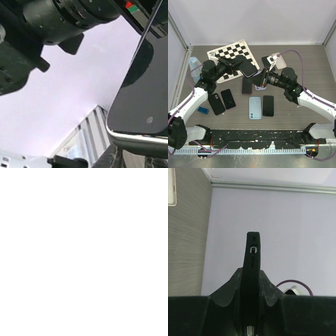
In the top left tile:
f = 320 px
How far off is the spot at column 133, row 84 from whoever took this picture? About 13.2 cm
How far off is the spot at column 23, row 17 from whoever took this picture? About 27.4 cm
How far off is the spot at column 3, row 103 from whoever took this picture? About 77.0 cm
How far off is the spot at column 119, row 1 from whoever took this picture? About 19.3 cm
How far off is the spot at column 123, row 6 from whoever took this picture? About 19.5 cm
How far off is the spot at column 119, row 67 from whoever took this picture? About 76.6 cm
